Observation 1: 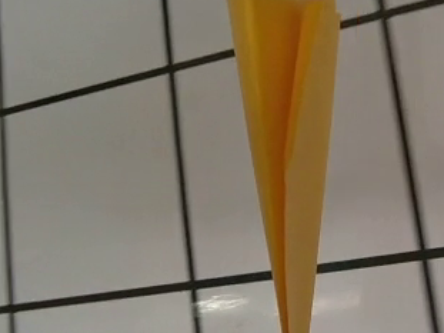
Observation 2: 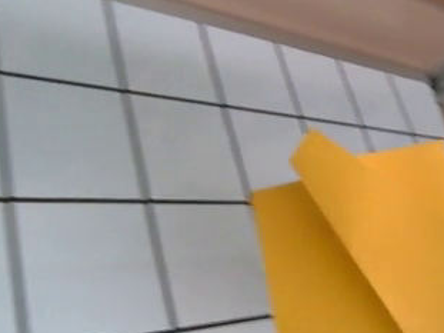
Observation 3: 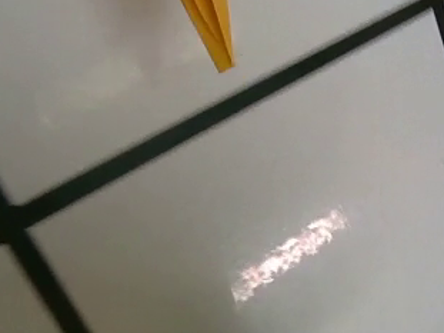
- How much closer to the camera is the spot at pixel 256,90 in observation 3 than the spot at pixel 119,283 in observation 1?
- 15.8 cm
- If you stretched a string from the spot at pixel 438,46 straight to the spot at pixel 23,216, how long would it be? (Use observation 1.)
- about 21.2 cm
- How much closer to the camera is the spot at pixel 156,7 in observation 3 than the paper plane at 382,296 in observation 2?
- 12.1 cm
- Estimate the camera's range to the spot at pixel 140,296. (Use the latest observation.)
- about 9.9 cm
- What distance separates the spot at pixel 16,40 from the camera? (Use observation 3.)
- about 8.9 cm
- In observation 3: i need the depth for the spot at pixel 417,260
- about 12.6 cm
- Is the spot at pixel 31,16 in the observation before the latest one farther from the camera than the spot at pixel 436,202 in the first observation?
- yes
